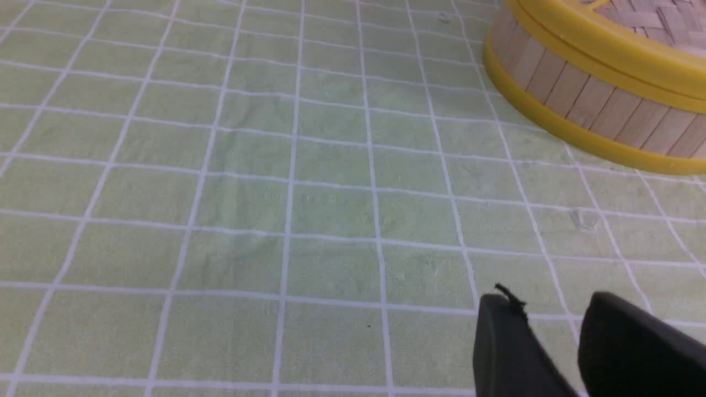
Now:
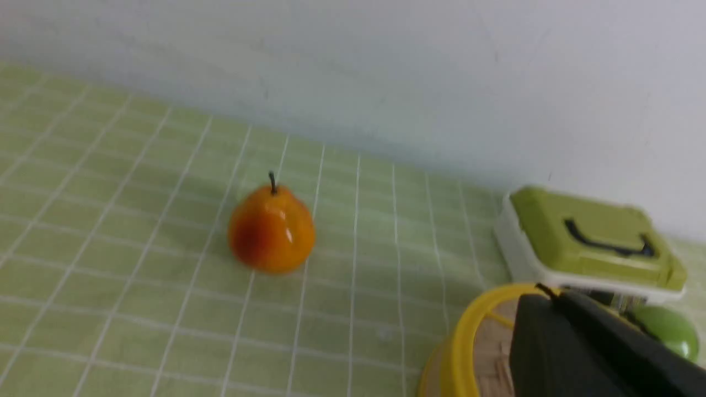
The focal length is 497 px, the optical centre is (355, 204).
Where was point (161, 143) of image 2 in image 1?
out of view
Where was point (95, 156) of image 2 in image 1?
out of view
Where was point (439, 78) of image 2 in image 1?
out of view
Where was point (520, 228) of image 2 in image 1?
out of view
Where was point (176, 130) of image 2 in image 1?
out of view
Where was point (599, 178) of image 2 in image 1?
out of view
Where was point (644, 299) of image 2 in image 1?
out of view
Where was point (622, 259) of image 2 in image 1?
out of view
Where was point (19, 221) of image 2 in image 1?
out of view
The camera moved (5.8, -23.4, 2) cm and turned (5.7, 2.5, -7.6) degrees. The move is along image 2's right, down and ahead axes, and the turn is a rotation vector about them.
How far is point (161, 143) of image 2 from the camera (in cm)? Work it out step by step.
In image 1: out of view, so can't triangulate
Estimated depth ≈ 56.0 cm
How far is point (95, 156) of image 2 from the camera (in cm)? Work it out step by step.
In image 1: out of view, so can't triangulate
Estimated depth ≈ 51.3 cm
